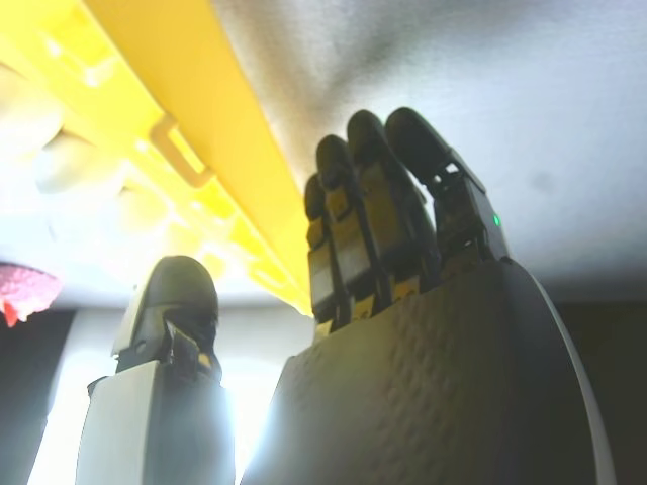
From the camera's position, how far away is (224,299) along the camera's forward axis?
1.491ft

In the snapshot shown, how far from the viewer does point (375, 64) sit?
0.148m

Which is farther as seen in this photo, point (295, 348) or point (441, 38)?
point (295, 348)

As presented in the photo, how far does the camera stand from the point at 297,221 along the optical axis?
7.26 inches

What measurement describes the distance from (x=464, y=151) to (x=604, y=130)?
0.234ft

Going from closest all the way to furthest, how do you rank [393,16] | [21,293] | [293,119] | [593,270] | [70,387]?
[393,16]
[293,119]
[593,270]
[21,293]
[70,387]

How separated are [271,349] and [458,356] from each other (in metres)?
0.425

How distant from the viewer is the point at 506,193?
22.3 centimetres

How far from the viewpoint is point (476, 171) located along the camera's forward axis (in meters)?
0.206

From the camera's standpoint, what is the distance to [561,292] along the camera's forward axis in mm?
365

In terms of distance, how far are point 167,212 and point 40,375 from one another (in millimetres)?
539

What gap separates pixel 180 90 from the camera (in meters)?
0.099

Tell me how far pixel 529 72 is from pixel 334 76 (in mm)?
89

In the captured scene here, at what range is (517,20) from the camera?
0.423 ft

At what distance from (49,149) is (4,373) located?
62.1 cm

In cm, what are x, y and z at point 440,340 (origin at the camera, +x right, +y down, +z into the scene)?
(2.0, 1.8, 6.6)

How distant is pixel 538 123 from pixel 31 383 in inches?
29.81

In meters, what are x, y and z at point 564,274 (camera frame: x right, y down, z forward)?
(0.220, 0.022, 0.324)

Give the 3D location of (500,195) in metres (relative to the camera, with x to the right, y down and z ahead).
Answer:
(0.108, -0.039, 0.225)

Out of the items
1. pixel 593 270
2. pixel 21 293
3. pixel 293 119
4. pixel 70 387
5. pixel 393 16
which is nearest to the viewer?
pixel 393 16

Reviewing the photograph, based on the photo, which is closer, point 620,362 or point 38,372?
point 620,362

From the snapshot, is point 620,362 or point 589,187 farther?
point 620,362

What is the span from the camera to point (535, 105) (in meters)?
0.163
